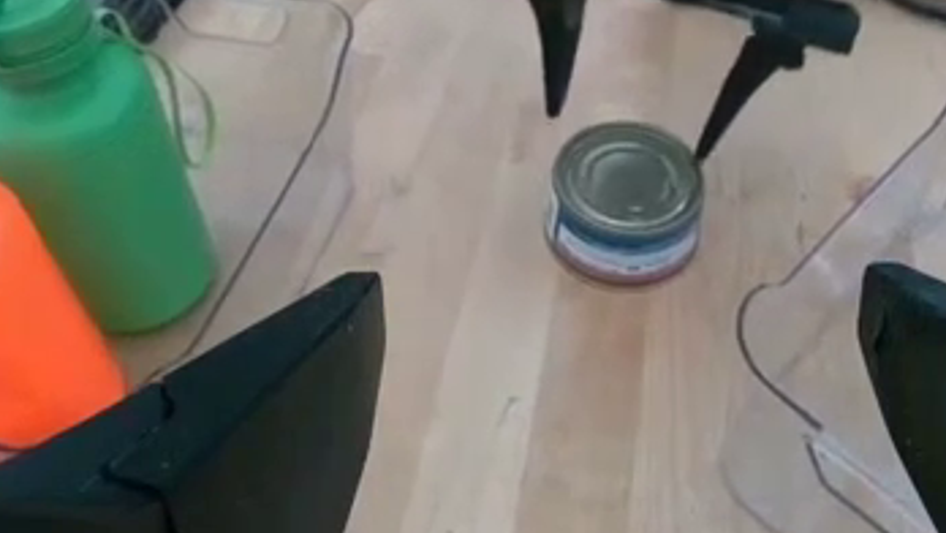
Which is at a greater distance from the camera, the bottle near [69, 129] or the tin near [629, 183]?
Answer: tin
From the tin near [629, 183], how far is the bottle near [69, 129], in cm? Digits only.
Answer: 25.6
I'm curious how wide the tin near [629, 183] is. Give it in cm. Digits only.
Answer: 7.5
